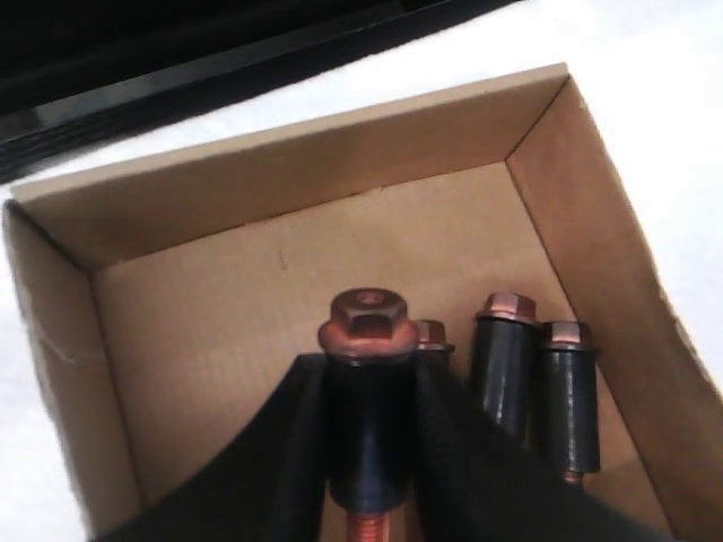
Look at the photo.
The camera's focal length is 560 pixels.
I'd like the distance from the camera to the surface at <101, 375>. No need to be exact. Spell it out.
Fifteen centimetres.
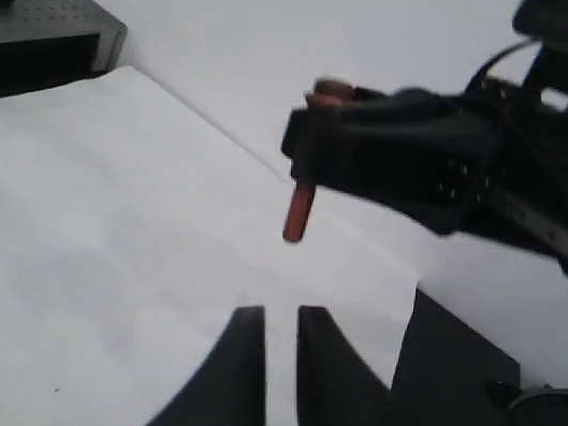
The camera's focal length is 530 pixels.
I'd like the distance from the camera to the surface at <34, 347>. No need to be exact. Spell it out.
Forty-four centimetres.
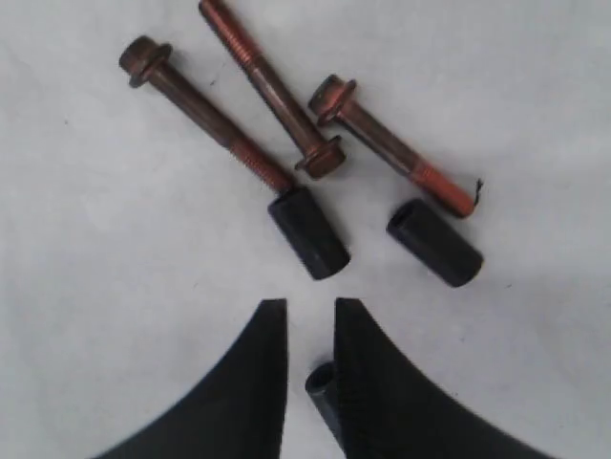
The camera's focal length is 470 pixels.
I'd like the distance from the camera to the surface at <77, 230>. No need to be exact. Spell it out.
Eighteen centimetres.
